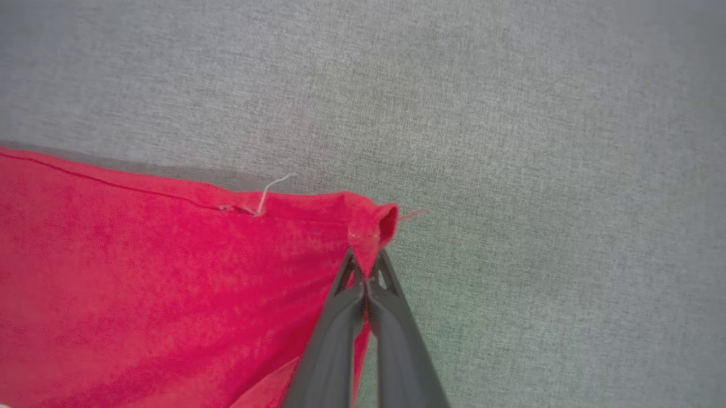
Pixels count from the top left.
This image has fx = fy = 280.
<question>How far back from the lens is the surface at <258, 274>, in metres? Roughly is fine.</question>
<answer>0.12</answer>
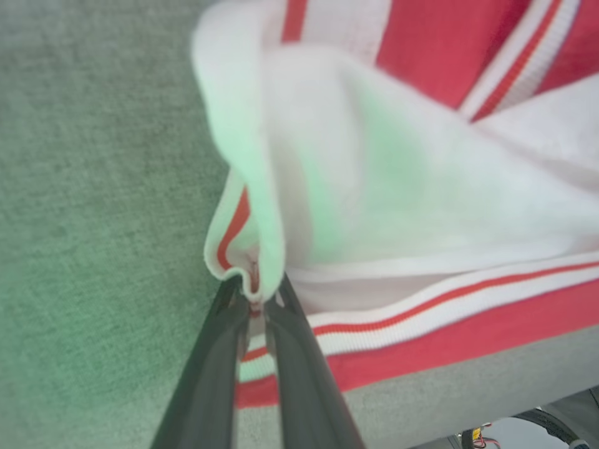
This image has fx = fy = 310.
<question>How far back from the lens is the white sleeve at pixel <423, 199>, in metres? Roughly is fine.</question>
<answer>0.09</answer>
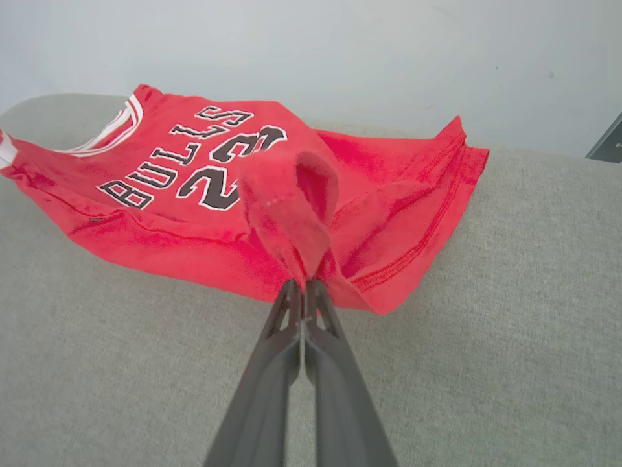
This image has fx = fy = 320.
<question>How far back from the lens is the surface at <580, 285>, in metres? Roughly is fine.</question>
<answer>0.23</answer>
